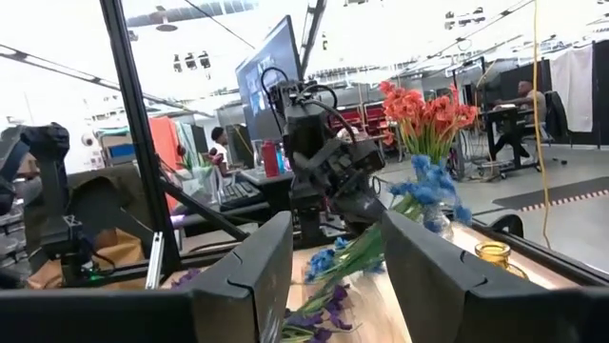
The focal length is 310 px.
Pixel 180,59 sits 4.4 m from the camera.
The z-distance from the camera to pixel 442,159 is 0.6 m.
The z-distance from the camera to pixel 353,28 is 4.4 m.
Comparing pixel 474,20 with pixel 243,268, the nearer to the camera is pixel 243,268.
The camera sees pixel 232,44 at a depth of 4.3 m.
